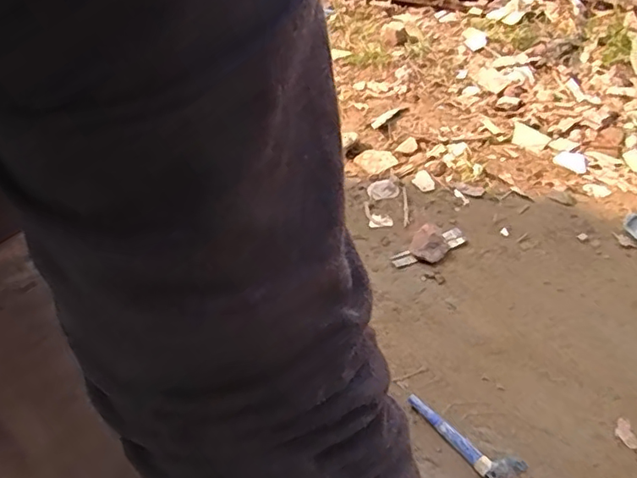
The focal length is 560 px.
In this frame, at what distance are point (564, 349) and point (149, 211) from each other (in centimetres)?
63.6

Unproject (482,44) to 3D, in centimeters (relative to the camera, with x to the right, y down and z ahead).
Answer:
(34.1, -40.5, 117.1)

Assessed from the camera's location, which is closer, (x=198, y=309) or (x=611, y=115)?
(x=198, y=309)

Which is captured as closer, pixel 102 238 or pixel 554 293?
pixel 102 238

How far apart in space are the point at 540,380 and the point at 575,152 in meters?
0.445

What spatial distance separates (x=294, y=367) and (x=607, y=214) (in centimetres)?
77.8

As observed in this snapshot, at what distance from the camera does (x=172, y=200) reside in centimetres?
14.6

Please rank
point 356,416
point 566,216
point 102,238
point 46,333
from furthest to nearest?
point 566,216, point 46,333, point 356,416, point 102,238

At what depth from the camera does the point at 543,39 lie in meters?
1.112

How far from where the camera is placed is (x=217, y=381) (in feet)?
0.540

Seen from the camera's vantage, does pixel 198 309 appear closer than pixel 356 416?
Yes

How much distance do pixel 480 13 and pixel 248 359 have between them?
4.135 ft

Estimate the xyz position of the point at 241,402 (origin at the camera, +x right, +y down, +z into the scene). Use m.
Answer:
(-0.023, 0.049, 0.169)

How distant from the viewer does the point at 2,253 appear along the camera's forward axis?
15.23 inches

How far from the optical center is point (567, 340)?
67.7 cm

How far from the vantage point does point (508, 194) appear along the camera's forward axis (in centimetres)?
87.4

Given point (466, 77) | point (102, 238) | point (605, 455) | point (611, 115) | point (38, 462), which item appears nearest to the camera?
point (102, 238)

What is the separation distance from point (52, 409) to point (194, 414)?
0.661 feet

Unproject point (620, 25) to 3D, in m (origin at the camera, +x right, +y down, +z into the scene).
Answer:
(0.596, -0.421, 1.113)

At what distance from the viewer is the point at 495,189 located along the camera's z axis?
882mm

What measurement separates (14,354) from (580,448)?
1.735 ft

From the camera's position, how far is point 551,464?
563 mm

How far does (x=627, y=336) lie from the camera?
2.242 feet
